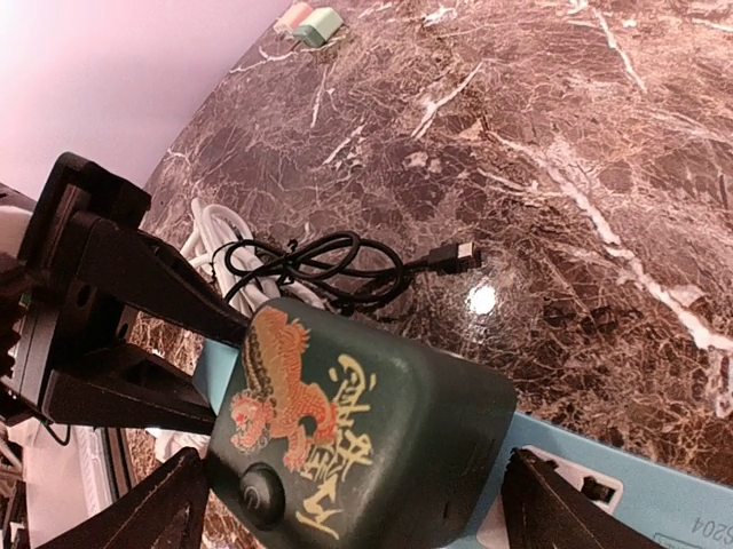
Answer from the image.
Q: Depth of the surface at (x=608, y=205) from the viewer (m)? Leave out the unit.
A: 0.139
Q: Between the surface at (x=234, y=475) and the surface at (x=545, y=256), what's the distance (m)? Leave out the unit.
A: 0.138
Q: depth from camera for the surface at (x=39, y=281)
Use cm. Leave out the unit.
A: 9.7
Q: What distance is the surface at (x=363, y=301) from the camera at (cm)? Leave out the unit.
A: 19.5
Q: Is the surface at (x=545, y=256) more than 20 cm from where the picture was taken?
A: No
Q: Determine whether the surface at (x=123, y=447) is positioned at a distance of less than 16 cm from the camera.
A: No
